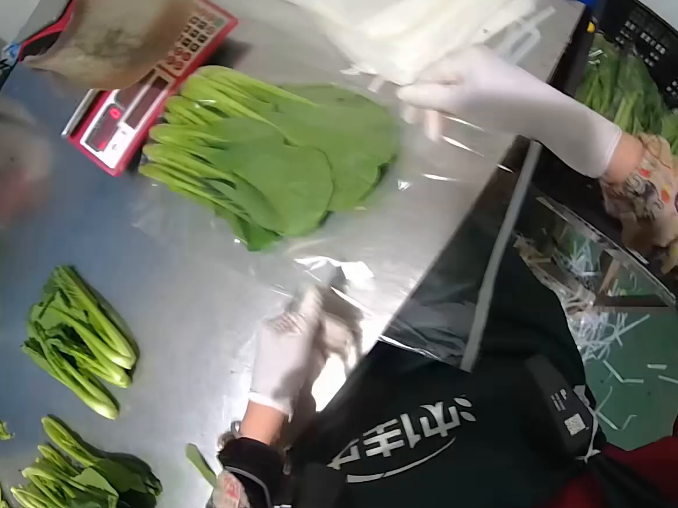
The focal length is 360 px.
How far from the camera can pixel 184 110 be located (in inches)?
17.05

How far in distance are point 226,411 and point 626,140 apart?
0.50 metres

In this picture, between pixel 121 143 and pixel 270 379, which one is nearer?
pixel 270 379

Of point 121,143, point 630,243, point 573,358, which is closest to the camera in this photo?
point 630,243

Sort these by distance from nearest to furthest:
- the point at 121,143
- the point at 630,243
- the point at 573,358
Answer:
the point at 630,243, the point at 573,358, the point at 121,143

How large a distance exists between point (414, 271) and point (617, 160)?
0.806 ft

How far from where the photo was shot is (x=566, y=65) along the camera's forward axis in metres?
0.39

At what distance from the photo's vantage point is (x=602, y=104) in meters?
0.49

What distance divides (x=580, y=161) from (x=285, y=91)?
0.32m

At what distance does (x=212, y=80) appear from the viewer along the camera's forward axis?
400 millimetres

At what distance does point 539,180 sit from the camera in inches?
23.55

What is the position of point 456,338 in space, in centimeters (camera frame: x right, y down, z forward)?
(12.1, 8.8, 34.8)

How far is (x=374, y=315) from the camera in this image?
38.6 cm

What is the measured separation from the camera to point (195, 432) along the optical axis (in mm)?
404

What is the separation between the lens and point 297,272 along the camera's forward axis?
1.299 feet

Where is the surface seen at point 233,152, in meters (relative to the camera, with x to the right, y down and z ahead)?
(-0.123, -0.118, 0.392)

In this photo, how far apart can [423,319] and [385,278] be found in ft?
0.20

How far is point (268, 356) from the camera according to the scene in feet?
0.97

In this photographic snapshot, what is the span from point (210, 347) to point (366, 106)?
33.9 cm

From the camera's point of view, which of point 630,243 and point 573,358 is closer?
point 630,243

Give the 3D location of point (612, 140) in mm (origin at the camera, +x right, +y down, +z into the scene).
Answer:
(193, -79, 187)

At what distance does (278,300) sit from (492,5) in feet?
1.65
